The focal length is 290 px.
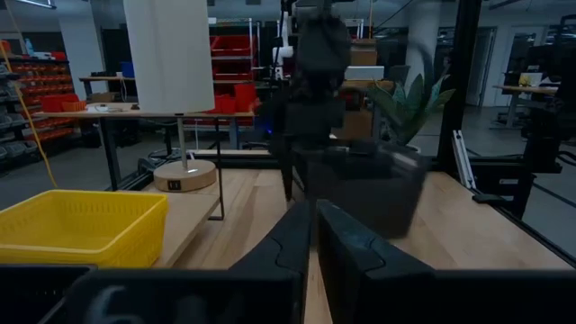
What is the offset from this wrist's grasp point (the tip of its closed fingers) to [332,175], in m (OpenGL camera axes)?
(0.043, 0.006, -0.261)

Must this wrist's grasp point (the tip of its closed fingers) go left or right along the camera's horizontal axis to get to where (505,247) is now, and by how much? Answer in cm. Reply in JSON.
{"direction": "right", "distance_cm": 31.3}

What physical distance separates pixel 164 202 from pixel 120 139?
12.352 ft

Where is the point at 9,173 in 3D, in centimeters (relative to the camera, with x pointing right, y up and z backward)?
(-285.0, -8.6, -292.6)

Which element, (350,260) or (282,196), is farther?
(282,196)

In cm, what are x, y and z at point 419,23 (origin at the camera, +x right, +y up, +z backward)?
(173.1, 188.5, -386.3)

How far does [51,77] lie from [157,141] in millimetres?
1441

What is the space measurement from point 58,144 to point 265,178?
13.063ft

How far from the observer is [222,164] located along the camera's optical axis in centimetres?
80.2

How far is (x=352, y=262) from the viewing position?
0.218ft

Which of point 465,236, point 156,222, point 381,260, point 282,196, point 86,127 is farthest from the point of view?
point 86,127

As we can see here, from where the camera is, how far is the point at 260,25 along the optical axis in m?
3.501

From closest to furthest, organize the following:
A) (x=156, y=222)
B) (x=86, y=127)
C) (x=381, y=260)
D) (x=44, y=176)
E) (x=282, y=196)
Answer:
(x=381, y=260) → (x=156, y=222) → (x=282, y=196) → (x=44, y=176) → (x=86, y=127)

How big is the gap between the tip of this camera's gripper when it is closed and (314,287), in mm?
281

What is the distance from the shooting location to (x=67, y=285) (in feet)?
0.727

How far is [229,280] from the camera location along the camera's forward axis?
35 millimetres

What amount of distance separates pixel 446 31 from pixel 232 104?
3224 mm

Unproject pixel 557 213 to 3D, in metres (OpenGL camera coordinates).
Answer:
(1.927, -0.353, -2.079)

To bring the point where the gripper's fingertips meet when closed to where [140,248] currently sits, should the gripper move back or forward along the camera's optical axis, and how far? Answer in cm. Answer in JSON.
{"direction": "forward", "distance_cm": 18.8}

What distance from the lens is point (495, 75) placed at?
4380 mm

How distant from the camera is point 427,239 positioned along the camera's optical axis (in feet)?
1.484

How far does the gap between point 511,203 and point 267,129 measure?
28.14 inches

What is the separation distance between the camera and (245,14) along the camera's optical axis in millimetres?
3736

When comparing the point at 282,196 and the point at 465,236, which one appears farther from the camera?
the point at 282,196

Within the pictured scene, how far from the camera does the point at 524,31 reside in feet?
13.727

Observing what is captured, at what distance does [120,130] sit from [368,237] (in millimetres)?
4033

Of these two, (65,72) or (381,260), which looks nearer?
(381,260)
